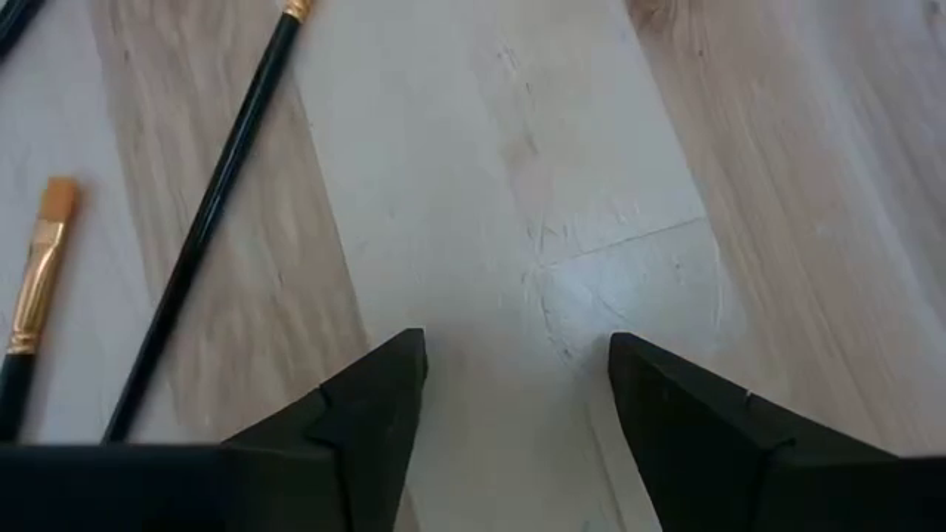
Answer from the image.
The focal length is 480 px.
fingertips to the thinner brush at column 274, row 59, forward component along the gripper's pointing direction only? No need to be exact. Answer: To be level with the thinner brush at column 274, row 59, the gripper must still advance 3 centimeters.
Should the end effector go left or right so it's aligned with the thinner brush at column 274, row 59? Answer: Relative to the end effector, the thinner brush at column 274, row 59 falls on the left.
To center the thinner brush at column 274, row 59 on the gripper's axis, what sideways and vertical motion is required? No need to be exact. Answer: To line the gripper up with the thinner brush at column 274, row 59 in its own frame, it should move 6 centimeters to the left and 6 centimeters up.
